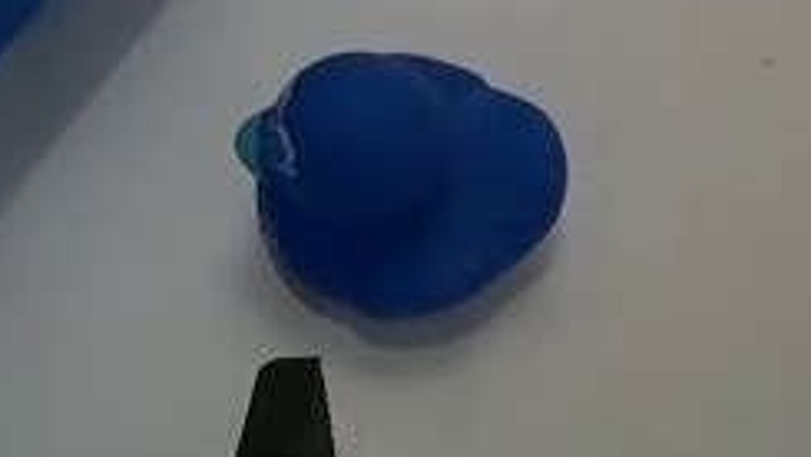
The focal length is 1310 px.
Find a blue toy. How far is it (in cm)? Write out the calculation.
Location: (408, 183)
Endpoints: (264, 226), (556, 129)
Size in pixels = √((556 − 264)² + (226 − 129)²) = 308 px
Real size ≈ 5.1 cm
Distance from the camera = focal length × real size ÷ size in pixels = 1310 × 5.1 ÷ 308 = 21.7 cm
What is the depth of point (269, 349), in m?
0.214
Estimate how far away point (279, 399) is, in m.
0.162
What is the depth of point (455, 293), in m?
0.210
